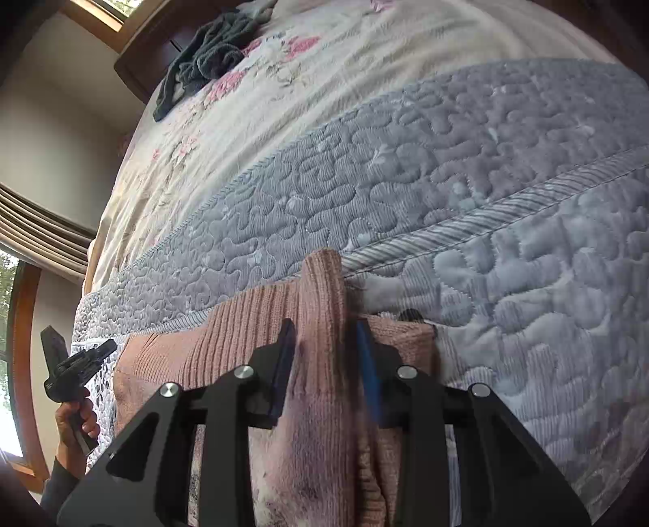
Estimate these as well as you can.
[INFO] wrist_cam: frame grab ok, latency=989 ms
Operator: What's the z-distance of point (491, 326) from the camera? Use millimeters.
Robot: 99 millimeters
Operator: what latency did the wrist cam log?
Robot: The wrist cam logged a latency of 989 ms.
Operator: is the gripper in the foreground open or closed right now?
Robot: partly open
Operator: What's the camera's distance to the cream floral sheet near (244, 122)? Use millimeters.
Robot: 340 millimeters
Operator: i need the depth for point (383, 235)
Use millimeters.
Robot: 151 millimeters
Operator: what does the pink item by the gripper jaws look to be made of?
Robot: It looks like ribbed knit fabric.
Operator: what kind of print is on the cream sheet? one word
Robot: floral
